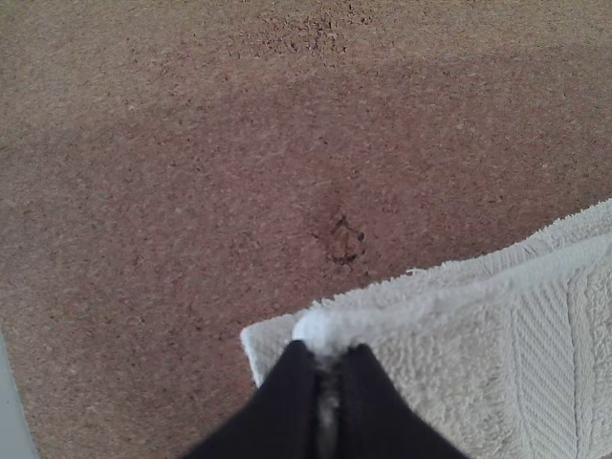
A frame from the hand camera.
The depth of pixel (x=295, y=161) is 15.8 cm.
The distance between the lens and pixel (x=318, y=107) is 16.1 cm.
The distance between the lens and pixel (x=38, y=221) is 14.9 cm.
